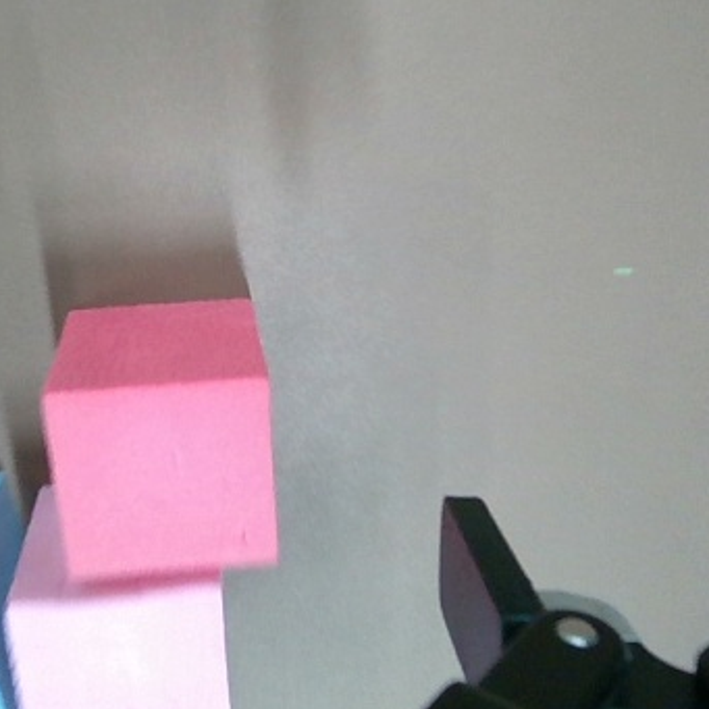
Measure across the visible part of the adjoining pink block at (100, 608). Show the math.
True span ≈ 5.6 cm
Edges: (7, 608), (221, 608)
Span in pixels = 221 - 7 = 214 px
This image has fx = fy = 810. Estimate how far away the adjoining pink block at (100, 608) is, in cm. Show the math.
Distance from the camera = focal length · true span / span in pixels = 810 · 5.6 / 214 = 21.2 cm
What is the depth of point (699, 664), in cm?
9.8
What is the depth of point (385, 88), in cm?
24.8
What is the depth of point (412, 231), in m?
0.262
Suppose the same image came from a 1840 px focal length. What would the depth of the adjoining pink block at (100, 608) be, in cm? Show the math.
Distance from the camera = focal length · true span / span in pixels = 1840 · 5.6 / 214 = 48.1 cm
